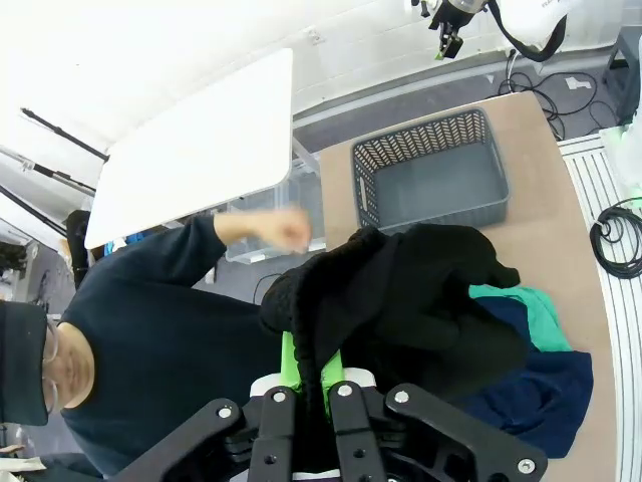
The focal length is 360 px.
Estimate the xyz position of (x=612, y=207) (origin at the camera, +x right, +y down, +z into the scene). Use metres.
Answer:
(0.729, -0.092, 0.691)

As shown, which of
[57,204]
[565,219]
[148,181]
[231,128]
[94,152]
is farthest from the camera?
[57,204]

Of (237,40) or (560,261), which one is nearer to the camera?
(560,261)

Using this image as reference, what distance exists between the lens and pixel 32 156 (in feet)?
7.71

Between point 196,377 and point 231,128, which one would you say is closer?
point 196,377

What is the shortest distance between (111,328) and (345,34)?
1.73 metres

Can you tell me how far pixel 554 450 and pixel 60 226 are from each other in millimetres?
3820

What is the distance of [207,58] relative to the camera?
176.1 cm

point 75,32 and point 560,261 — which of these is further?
point 75,32

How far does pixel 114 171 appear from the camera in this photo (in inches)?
60.87

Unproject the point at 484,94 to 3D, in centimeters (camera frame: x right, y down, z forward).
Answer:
(90.2, -81.8, 173.7)

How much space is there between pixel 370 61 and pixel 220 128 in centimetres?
106.7

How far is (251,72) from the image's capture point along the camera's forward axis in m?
1.26

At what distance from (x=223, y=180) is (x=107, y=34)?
50.06 inches

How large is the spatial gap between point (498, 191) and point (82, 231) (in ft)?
9.51

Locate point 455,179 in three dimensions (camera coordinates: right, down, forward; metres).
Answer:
(0.308, -0.146, 0.772)

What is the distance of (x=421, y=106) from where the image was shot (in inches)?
74.90

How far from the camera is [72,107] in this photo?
195.2 centimetres

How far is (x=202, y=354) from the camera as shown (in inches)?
24.41

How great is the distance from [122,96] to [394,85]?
66.91 inches

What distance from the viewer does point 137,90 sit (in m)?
1.92

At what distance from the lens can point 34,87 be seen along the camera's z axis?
1.69 meters

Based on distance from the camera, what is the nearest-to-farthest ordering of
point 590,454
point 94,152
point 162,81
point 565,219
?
point 590,454 < point 565,219 < point 94,152 < point 162,81
